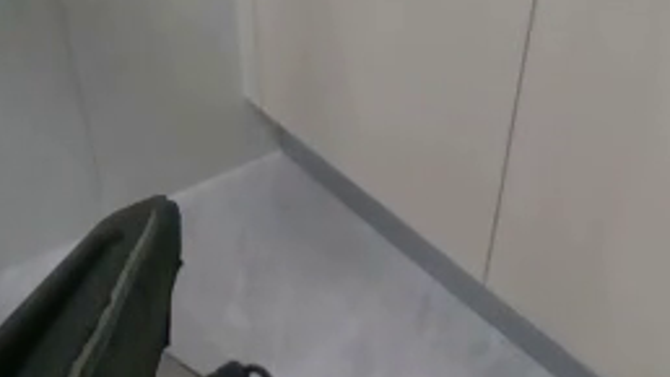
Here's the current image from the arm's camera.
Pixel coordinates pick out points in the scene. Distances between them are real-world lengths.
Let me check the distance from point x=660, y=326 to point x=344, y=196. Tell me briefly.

I get 518 millimeters.

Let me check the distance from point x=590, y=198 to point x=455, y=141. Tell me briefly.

I get 171 millimeters.

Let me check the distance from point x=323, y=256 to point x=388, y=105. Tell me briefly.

I get 247 millimeters.

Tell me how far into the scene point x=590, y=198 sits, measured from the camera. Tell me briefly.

Looks like 699 millimeters.

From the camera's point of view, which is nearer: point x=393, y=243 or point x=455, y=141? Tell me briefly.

Going with point x=455, y=141.

